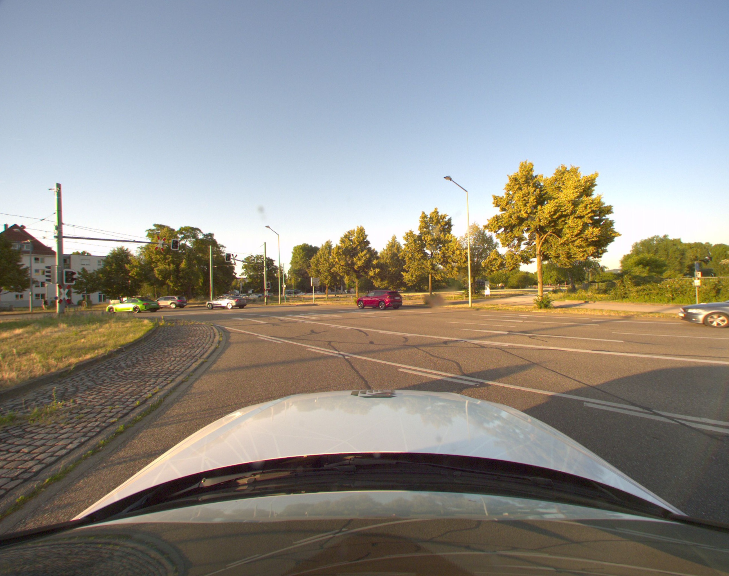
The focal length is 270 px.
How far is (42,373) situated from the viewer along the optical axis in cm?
466

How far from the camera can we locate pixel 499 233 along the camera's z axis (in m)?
21.3

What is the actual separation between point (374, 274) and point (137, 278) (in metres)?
34.0

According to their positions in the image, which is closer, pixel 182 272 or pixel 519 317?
pixel 519 317

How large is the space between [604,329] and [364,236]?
26418mm

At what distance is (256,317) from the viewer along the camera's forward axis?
17065 mm

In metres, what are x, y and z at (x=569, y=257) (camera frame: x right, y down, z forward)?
(12.71, -1.84, 17.35)

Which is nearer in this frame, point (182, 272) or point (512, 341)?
point (512, 341)

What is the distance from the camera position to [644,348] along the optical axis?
22.4 feet

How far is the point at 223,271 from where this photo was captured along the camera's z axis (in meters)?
57.4

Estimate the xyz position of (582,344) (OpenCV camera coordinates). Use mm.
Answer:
(5773, 1559, 7400)

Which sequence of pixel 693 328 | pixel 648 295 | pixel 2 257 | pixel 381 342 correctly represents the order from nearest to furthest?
pixel 381 342, pixel 693 328, pixel 648 295, pixel 2 257

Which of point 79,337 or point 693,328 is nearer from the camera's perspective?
point 79,337

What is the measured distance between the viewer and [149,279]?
39.6m

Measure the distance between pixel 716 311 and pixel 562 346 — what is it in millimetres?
8666

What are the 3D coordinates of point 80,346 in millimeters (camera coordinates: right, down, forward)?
(-7465, 1527, 7047)

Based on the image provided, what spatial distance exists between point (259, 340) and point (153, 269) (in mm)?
38137

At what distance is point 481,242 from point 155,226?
165ft

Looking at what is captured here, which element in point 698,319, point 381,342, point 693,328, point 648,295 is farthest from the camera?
point 648,295

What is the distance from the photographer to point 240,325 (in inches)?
507

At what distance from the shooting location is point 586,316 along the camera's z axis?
1518cm

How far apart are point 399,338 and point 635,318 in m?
13.5

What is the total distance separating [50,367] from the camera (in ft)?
16.2
